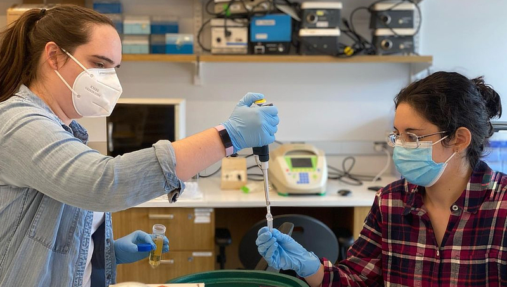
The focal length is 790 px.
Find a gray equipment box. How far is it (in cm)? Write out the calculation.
Location: (393, 41)
Edge pixels: (372, 41), (413, 41)
Size in the image = 413 - 372 = 41 px
True size: about 17.6 cm
Depth = focal length * true size / size in the image = 790 * 17.6 / 41 = 339.1 cm
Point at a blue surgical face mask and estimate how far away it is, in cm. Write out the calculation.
Location: (419, 163)
Edge pixels: (394, 152), (442, 173)
Size in the image = sqrt((442 - 394)^2 + (173 - 152)^2) = 52 px
True size: about 12.9 cm
Depth = focal length * true size / size in the image = 790 * 12.9 / 52 = 196.0 cm
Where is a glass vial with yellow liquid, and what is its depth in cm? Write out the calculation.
Location: (159, 245)
Edge pixels: (154, 267), (160, 224)
Size in the image = sqrt((160 - 154)^2 + (267 - 224)^2) = 43 px
True size: about 10.3 cm
Depth = focal length * true size / size in the image = 790 * 10.3 / 43 = 189.2 cm
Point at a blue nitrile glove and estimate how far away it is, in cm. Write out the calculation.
Location: (286, 253)
Edge pixels: (257, 237), (317, 270)
Size in the image = sqrt((317 - 257)^2 + (270 - 237)^2) = 68 px
True size: about 16.2 cm
Depth = focal length * true size / size in the image = 790 * 16.2 / 68 = 188.2 cm
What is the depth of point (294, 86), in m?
3.587
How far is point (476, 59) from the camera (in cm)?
359.1
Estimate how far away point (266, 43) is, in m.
3.354
